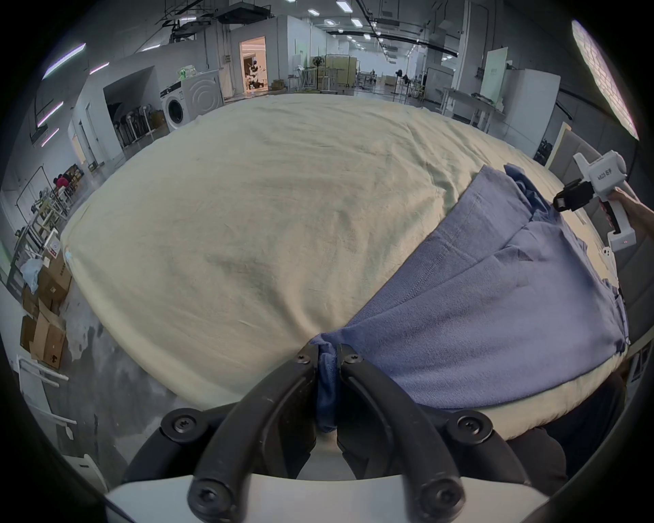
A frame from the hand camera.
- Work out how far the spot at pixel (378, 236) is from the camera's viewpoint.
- The spot at pixel (378, 236) sits about 5.8 inches away.
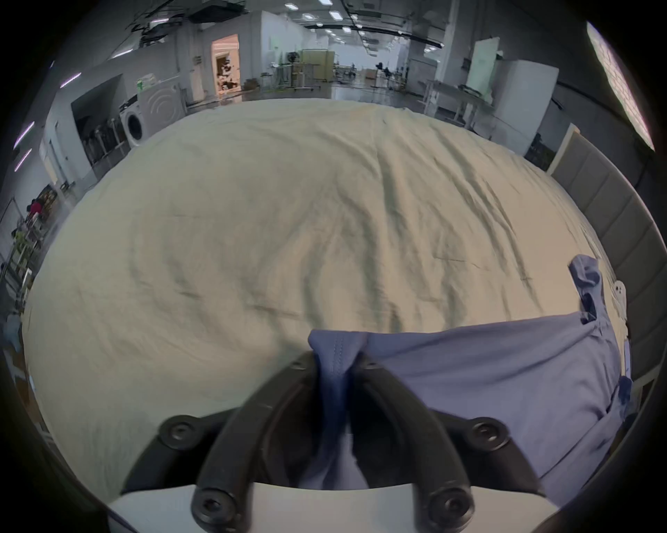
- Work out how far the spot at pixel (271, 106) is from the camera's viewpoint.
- The spot at pixel (271, 106) sits about 19.5 inches away.
